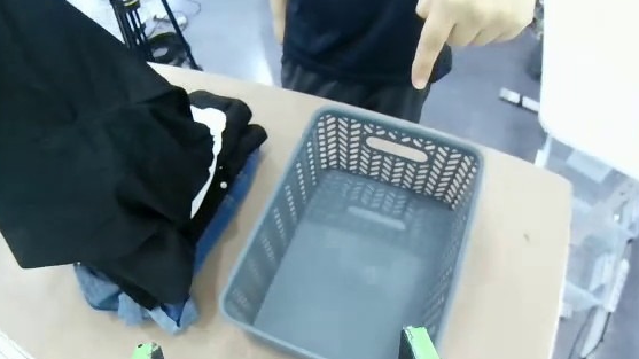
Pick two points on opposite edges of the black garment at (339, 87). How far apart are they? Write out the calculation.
True size ≈ 33.3 cm
Endpoints: (281, 76), (422, 105)
Apparent size = √((422 - 281)² + (105 - 76)²) = 144 px
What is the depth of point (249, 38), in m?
2.121
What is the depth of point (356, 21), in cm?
68.1
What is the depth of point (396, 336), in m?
0.507
